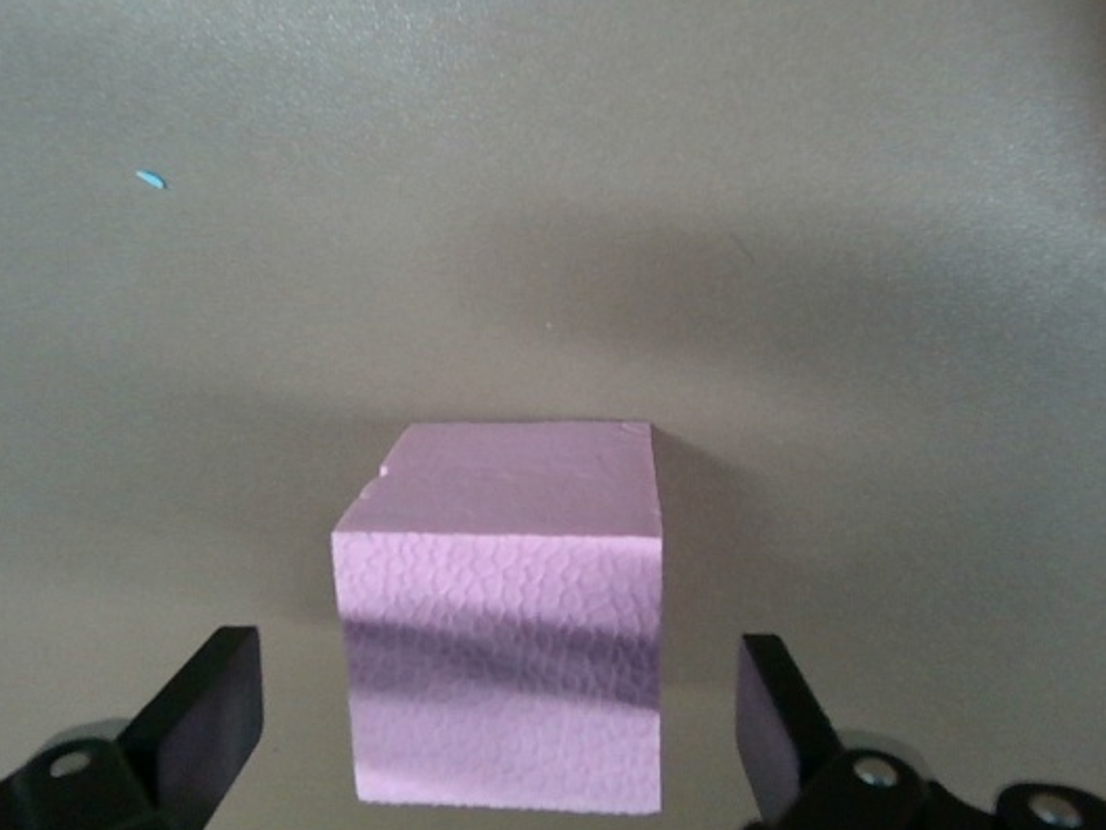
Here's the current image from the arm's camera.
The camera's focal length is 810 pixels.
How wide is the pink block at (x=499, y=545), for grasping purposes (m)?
About 0.058 m

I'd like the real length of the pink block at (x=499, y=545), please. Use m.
About 0.082 m

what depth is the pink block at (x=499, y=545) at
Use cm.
About 14.5 cm

